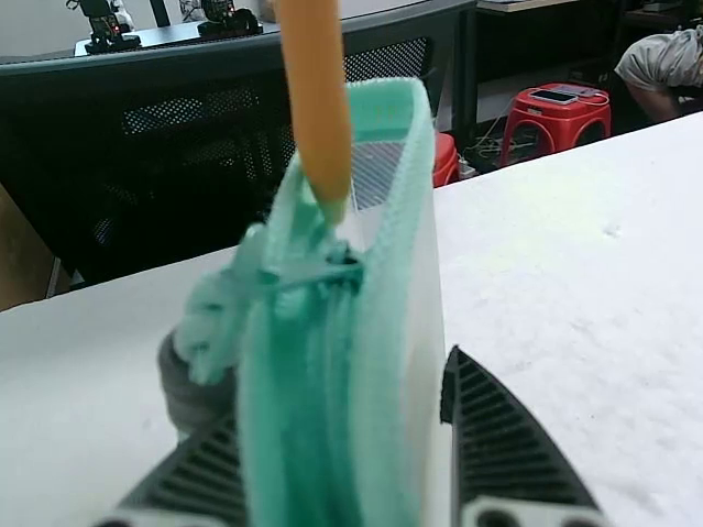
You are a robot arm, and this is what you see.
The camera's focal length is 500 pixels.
(1) How far from point (x=218, y=217) is the red stool located at (x=555, y=116)? Say it as you would aloud.
Solution: Fifty inches
(2) Estimate how far point (x=138, y=341) lies from point (x=522, y=252) in the physical scene. Say it as you would aloud.
Solution: Thirteen inches
(3) Which of the red stool located at (x=555, y=116) or point (x=218, y=217) is the shorter distance from the camera?
Solution: Point (x=218, y=217)
(4) How far does point (x=534, y=40) lie from the point of view of this shot? Say it as you would aloud.
Solution: Seventy-five inches
(5) Give the depth of point (x=522, y=252) relative to the camera. Say it as you would aloud.
Solution: Seventeen inches
(6) Tell me how far into the scene point (x=649, y=357) sits, measured from the camera. Say it as you would aloud.
Solution: Thirteen inches
(7) Check which of point (x=570, y=184) and point (x=133, y=419) is farther from the camera.
Solution: Point (x=570, y=184)
